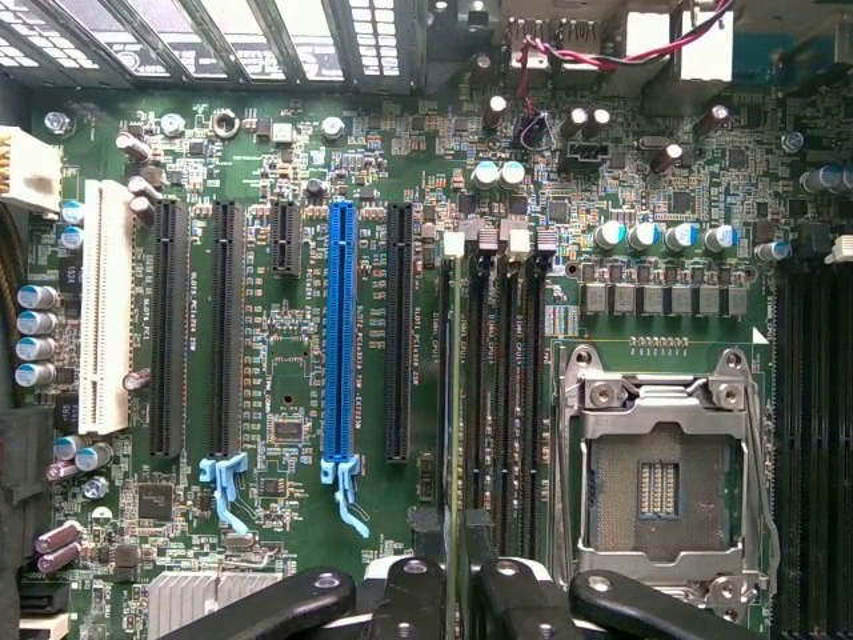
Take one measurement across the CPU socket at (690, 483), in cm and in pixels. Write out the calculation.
Actual size ≈ 7.7 cm
Opposite edges: (554, 480), (766, 486)
Size in the image = √((766 − 554)² + (486 − 480)²) = 212 px
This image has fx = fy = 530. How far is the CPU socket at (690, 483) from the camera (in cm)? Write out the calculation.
Depth = focal length × actual size / size in the image = 530 × 7.7 / 212 = 19.2 cm
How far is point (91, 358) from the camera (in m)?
0.18
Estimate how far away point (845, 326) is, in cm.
19.3
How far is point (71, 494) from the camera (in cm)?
18.8
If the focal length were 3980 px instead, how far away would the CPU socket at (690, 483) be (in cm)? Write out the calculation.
Depth = focal length × actual size / size in the image = 3980 × 7.7 / 212 = 144.6 cm
